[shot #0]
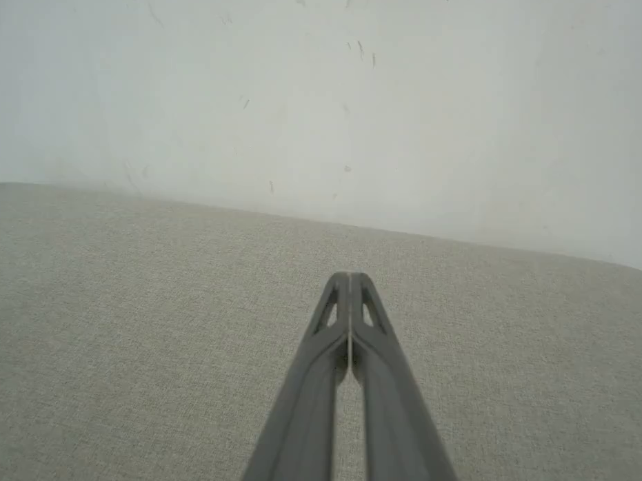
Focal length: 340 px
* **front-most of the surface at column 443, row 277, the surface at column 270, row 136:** the surface at column 443, row 277
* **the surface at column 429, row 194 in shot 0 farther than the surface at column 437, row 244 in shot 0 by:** 90 mm
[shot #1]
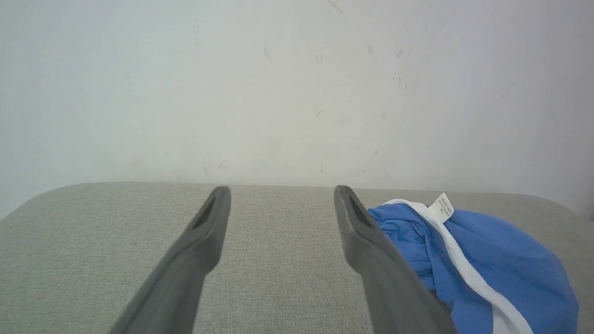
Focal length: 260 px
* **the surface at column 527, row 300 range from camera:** 196 mm
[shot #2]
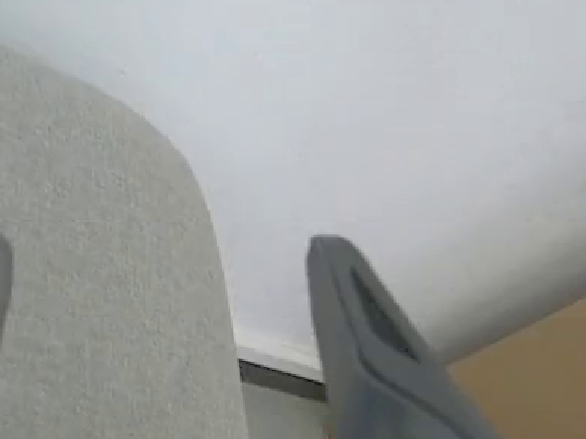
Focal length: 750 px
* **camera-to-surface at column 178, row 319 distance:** 337 mm
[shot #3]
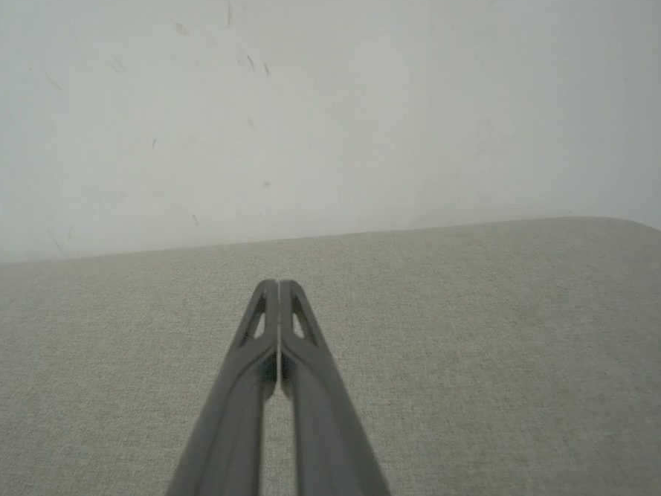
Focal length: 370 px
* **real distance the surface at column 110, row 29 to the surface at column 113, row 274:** 311 mm
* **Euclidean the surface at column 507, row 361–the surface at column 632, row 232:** 284 mm
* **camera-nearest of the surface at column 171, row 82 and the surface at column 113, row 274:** the surface at column 113, row 274
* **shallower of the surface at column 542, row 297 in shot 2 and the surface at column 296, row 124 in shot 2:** the surface at column 296, row 124 in shot 2
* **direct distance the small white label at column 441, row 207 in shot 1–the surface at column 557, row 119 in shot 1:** 651 mm
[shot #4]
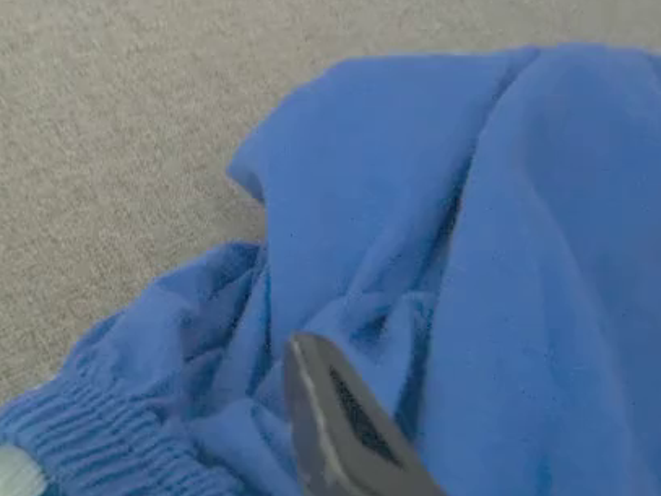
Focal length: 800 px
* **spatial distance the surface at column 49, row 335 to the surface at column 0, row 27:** 111 mm
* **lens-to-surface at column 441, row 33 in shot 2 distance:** 454 mm
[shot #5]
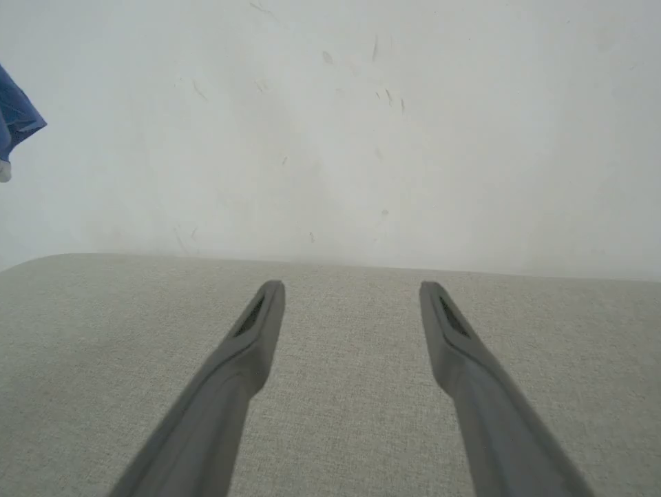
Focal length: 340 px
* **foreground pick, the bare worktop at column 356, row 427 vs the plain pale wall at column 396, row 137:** the bare worktop
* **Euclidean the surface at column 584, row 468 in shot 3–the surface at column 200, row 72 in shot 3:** 531 mm
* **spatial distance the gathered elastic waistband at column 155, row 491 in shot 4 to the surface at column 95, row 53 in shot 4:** 165 mm
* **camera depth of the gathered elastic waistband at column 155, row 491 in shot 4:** 113 mm
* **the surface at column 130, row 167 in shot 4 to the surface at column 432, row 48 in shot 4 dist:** 134 mm
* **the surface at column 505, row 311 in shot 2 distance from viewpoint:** 675 mm
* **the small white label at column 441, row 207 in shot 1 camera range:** 290 mm
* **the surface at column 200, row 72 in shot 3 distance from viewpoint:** 466 mm
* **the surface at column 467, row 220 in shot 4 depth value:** 163 mm
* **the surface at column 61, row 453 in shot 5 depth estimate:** 221 mm
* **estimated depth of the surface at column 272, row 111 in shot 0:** 513 mm
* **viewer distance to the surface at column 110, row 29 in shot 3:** 439 mm
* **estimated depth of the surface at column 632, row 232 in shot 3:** 425 mm
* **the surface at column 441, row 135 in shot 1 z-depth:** 622 mm
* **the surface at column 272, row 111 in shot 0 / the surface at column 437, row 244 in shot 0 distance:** 304 mm
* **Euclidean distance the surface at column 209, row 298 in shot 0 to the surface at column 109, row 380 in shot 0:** 98 mm
